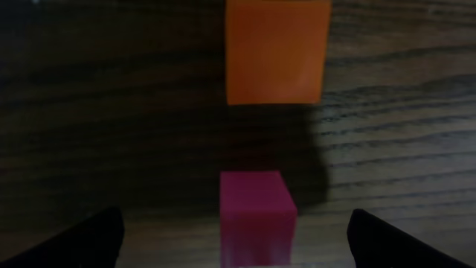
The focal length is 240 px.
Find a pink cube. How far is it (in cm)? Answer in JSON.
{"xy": [256, 212], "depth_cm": 7.8}
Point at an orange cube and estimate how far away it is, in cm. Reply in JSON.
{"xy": [277, 50], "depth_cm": 6.1}
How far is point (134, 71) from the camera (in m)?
0.086
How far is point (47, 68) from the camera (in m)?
0.084
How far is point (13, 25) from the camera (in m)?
0.079
